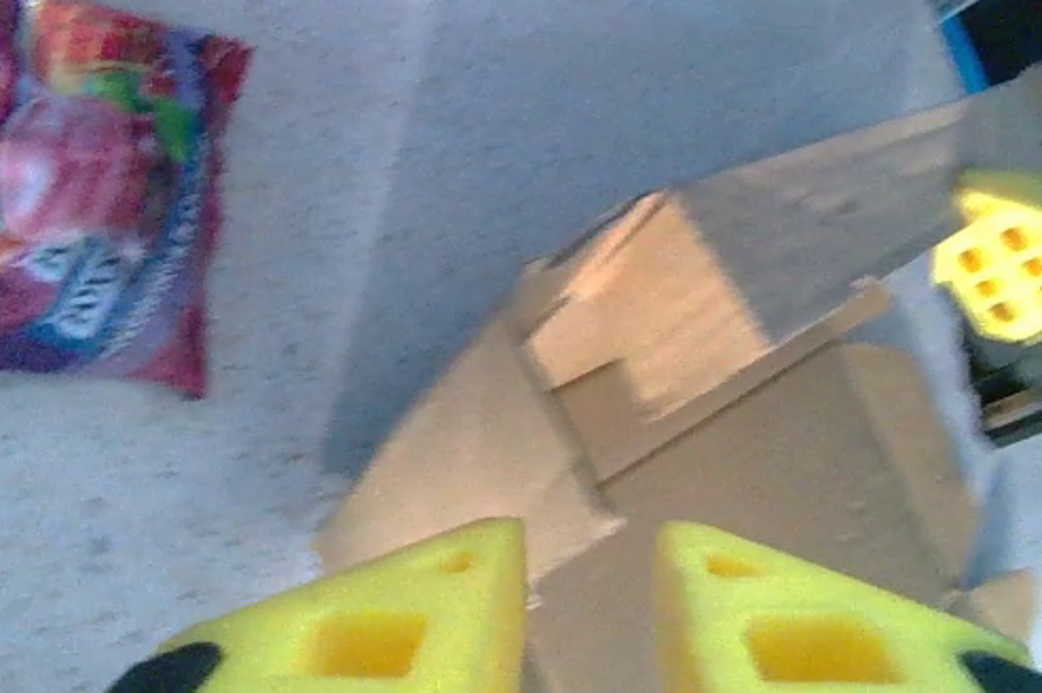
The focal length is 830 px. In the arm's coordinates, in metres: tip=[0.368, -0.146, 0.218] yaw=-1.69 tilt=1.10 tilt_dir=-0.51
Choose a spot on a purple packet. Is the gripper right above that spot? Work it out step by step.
Purple packet: pixel (49, 203)
Going straight down, the gripper lands at: (173, 647)
Gap right in the image ≈ -0.067 m
Gap up in the image ≈ 0.109 m
Image right, in the arm's axes = (cos(yaw), sin(yaw)) = (cos(-1.69), sin(-1.69)) = (-0.119, -0.993)
Image up, in the arm's axes = (-sin(yaw), cos(yaw)) = (0.993, -0.119)
Move = gap right × image right + gap up × image up = -0.067 × (-0.119, -0.993) + 0.109 × (0.993, -0.119) = (0.116, 0.054) m
Target = tip + move = (0.368, -0.146) + (0.116, 0.054) = (0.484, -0.092) m
Distance to move = √(0.116² + 0.054²) = 0.128 m
Lined up (within 0.02 m)? 0.128 ≥ 0.02, so no
